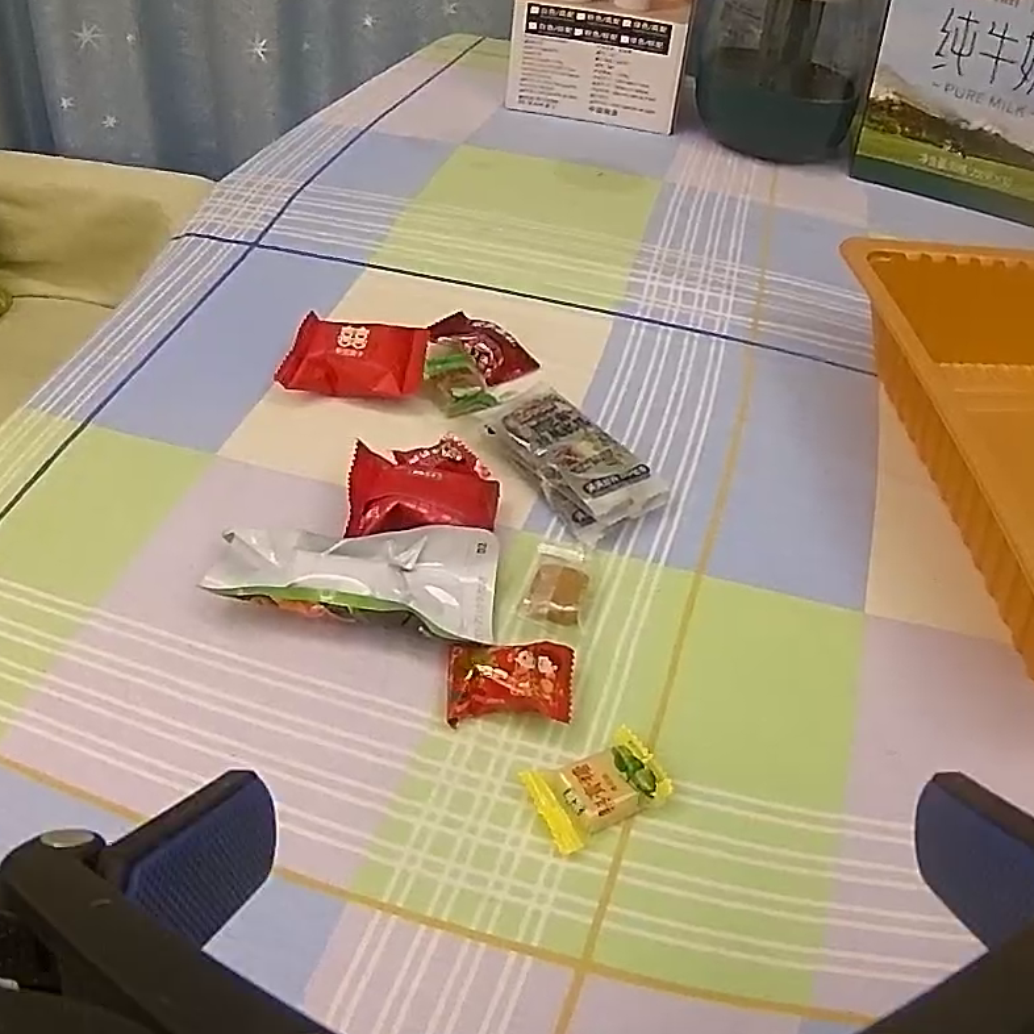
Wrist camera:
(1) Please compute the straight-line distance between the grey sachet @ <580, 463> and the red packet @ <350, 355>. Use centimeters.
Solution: 12.7
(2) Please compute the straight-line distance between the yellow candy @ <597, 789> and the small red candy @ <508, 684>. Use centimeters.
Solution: 4.8
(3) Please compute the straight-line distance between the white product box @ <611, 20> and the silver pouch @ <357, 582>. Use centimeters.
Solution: 51.2
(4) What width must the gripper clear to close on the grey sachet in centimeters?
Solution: 4.1
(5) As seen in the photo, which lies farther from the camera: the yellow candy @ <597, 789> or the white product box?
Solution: white product box
